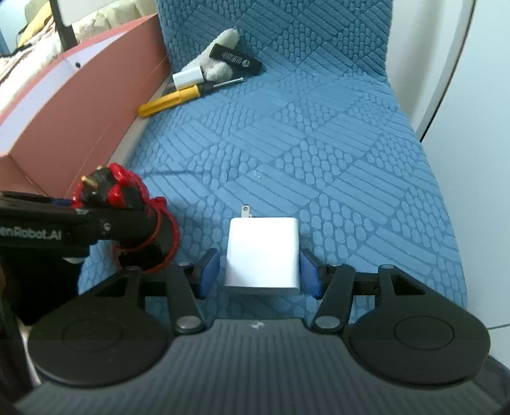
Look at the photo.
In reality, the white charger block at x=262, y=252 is 43 millimeters wide.
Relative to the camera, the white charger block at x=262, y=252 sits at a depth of 136 millimeters.
